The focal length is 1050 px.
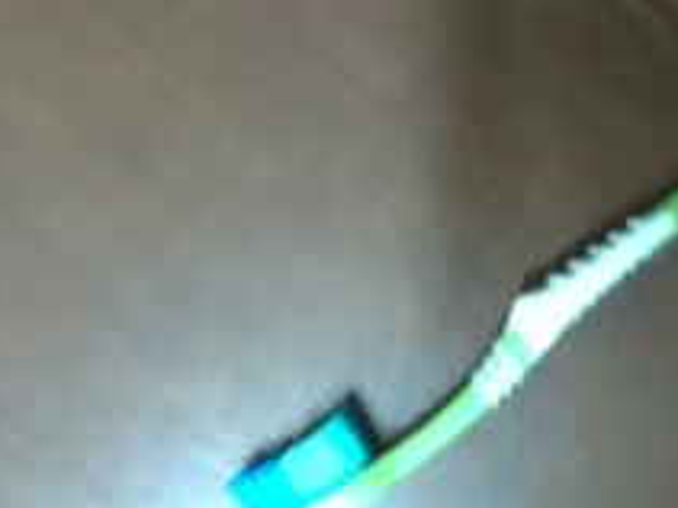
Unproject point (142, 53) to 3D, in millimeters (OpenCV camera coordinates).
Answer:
(-39, -41, 226)

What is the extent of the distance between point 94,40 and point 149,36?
11 mm

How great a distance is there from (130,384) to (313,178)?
58mm

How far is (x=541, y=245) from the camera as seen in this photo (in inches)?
8.44

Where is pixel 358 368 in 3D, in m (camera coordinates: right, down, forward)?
(0.005, 0.024, 0.221)

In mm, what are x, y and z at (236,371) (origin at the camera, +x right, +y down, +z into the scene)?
(-21, 25, 225)

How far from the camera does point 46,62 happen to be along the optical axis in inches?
9.04

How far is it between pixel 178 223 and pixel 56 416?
4.9cm

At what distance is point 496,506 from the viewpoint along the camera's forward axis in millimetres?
218

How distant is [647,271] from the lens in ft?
0.69

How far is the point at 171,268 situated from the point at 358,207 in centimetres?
4.1

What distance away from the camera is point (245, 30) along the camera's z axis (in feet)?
0.73

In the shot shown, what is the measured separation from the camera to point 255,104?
0.731ft

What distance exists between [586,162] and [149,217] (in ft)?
0.30

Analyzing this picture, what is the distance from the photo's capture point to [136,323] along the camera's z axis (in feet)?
0.75

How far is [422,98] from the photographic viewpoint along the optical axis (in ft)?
0.71

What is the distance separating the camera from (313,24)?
0.22 metres

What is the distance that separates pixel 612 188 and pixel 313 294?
66mm
